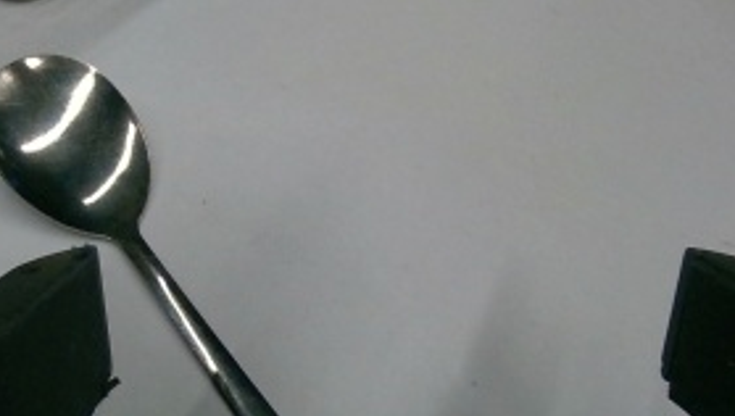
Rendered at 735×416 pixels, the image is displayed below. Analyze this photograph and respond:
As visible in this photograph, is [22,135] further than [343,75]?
No

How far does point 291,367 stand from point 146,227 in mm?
52

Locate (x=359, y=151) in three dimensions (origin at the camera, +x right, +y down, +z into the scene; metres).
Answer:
(-0.003, -0.017, 0.172)

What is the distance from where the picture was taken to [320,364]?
12.9 centimetres

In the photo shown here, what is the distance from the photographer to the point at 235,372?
0.123 m

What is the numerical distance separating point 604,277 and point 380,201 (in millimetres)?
65

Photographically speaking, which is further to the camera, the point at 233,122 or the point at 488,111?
the point at 488,111

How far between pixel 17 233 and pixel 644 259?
167 millimetres

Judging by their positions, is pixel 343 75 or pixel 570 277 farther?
pixel 343 75

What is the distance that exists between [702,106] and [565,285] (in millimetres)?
109

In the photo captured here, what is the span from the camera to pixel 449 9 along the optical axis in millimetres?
227

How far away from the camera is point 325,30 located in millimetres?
205

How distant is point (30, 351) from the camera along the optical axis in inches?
2.51

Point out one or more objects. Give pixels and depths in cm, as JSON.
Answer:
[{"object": "metal spoon", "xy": [72, 151], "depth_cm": 13.8}]

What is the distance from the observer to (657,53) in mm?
233

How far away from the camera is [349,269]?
14.6 cm

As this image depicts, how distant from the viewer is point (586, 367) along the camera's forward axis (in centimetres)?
14.1

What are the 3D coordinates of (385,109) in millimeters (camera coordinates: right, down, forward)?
(6, -31, 185)
